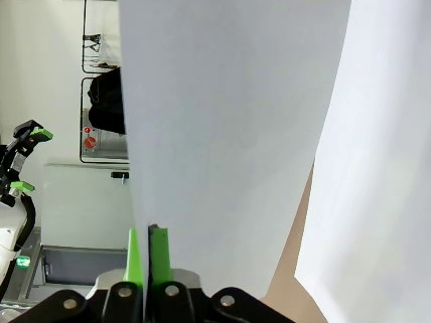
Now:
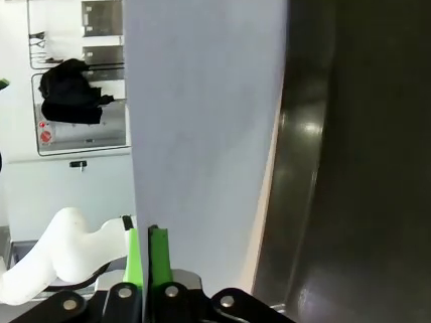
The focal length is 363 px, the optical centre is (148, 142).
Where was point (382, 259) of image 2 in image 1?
out of view
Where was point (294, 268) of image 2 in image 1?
out of view
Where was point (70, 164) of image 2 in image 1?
[112, 174]
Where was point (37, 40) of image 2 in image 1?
[92, 43]
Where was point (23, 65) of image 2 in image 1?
[75, 68]
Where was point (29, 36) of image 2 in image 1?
[84, 38]
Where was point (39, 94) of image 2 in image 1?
[88, 98]
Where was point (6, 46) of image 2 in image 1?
[58, 45]
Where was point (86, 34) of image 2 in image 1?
hidden
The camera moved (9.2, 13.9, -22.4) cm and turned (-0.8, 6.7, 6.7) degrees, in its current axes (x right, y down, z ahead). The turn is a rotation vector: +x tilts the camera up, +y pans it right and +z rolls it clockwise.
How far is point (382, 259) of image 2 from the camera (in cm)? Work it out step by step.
Same point in image 1: out of view, so can't triangulate
Depth: about 17.1 cm
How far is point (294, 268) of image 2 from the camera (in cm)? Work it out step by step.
Same point in image 1: out of view, so can't triangulate
Depth: about 26.5 cm
